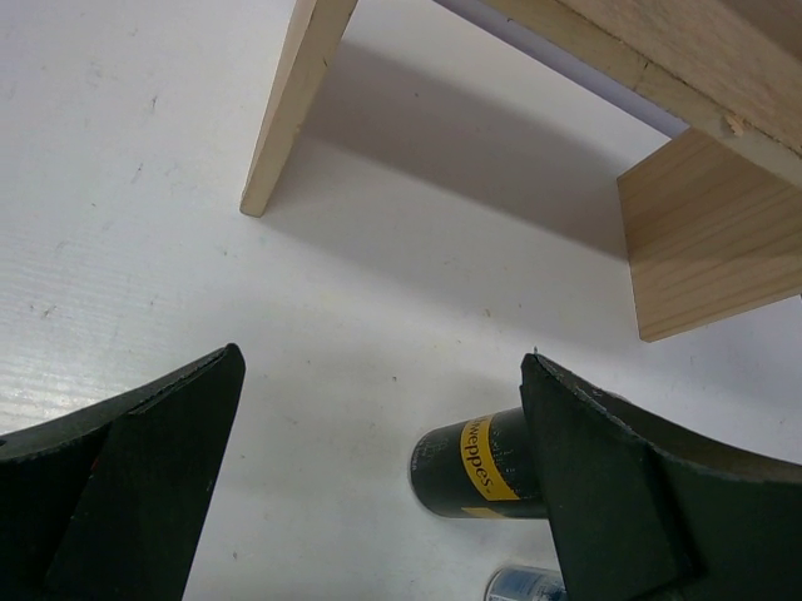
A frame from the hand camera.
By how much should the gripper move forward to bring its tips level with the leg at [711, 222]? 25.7 cm
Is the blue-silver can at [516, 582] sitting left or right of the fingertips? Right
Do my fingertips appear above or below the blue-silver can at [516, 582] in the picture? Above
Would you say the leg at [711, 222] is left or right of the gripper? Right
